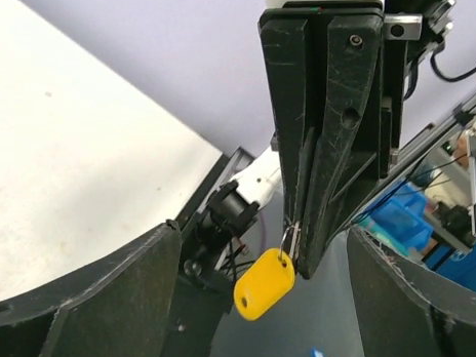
In the left-right direction, the yellow tag at (x=269, y=279) is displaced from the claw by 0.2 centimeters right.
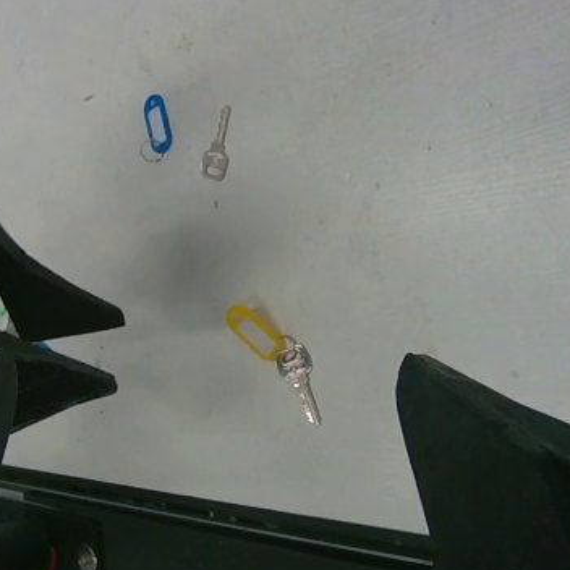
In the left-right direction, the yellow tag at (x=248, y=323) is displaced from the claw by 2.4 centimeters right.
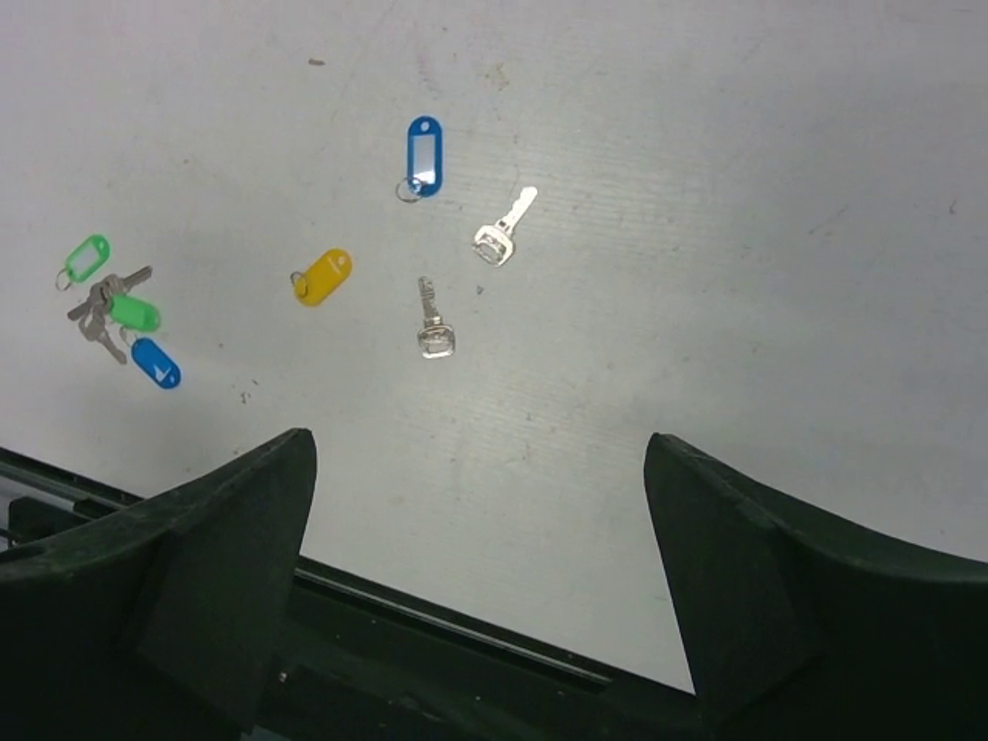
In the left-right direction, the small key at (x=437, y=340) is displaced from the claw by 3.2 centimeters left.
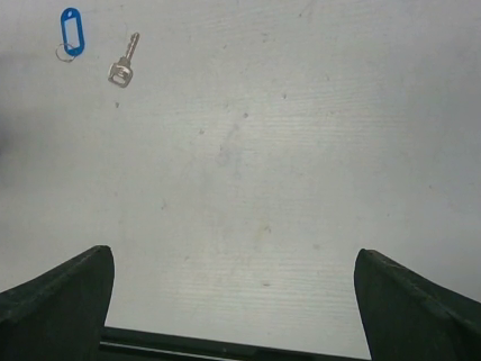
In the left-right direction, the small key at (x=120, y=72) is displaced from the claw by 11.4 centimeters left.
